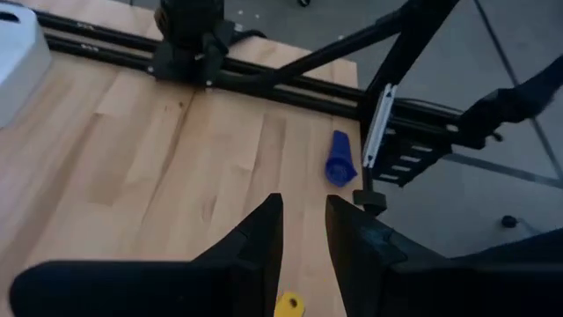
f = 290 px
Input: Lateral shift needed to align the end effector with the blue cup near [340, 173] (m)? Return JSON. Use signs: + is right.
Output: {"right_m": 0.089}
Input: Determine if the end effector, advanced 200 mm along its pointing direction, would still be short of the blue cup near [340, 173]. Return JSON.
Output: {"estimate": true}
